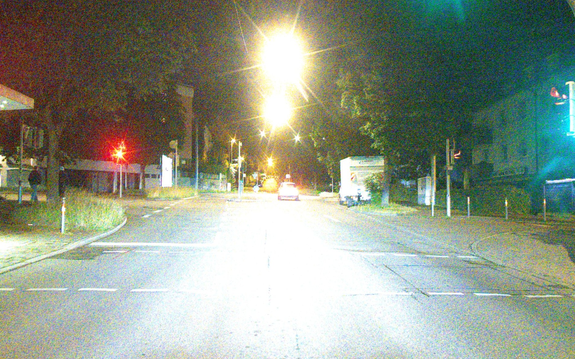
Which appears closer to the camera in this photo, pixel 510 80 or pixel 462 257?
pixel 462 257

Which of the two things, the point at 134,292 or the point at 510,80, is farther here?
the point at 510,80

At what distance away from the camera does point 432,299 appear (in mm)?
6967

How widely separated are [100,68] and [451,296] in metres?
15.1

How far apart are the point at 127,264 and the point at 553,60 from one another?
116 feet

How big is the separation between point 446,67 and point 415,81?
351 centimetres

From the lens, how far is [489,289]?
25.3 ft

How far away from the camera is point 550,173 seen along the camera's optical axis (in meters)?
34.4

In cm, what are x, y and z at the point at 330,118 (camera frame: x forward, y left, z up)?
(4338, -360, 482)

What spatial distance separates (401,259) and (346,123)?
32771 mm

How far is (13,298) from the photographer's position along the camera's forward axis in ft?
22.2

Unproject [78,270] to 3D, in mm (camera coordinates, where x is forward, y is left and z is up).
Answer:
(9070, 3642, -1510)

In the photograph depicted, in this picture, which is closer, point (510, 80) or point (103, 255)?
point (103, 255)

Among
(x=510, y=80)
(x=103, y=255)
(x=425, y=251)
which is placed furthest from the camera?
(x=510, y=80)

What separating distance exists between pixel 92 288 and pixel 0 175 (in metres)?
48.0

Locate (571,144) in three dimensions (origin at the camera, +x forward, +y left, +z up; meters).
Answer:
(33.21, -18.00, 2.15)

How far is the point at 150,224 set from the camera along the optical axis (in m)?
18.1

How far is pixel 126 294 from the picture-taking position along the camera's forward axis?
7.03 m

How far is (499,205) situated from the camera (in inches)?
1079

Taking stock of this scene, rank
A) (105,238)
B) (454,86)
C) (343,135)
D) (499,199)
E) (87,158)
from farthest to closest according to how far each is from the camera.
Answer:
(87,158)
(343,135)
(499,199)
(454,86)
(105,238)

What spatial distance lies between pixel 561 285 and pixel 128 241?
964 cm

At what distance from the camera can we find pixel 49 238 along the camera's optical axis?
1245 centimetres

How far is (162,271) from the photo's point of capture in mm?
8871
